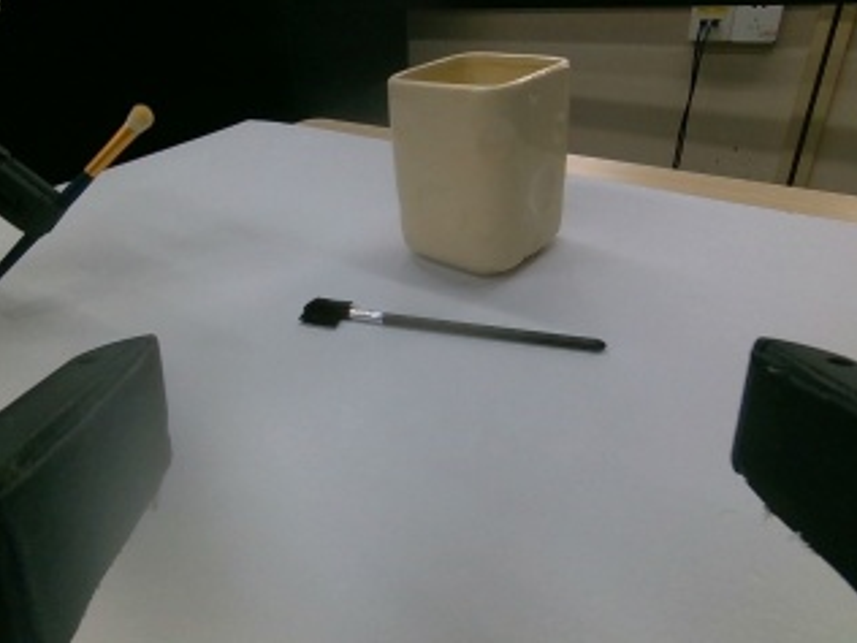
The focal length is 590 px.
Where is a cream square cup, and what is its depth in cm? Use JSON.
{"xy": [478, 104], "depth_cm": 28.9}
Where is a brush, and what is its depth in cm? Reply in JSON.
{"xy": [326, 310], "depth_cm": 33.3}
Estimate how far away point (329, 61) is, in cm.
126.9
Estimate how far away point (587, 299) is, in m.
0.32
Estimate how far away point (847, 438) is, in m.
0.07
